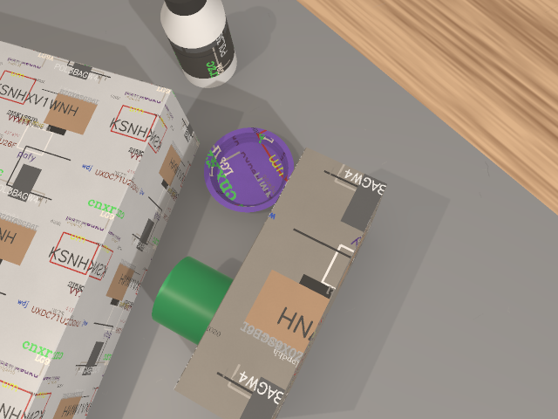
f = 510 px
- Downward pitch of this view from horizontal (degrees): 73 degrees
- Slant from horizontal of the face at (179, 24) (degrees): 61 degrees
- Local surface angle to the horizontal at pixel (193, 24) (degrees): 61 degrees
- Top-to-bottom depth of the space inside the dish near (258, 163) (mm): 9 mm
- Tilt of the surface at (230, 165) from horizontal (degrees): 0 degrees
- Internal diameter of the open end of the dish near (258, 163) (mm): 61 mm
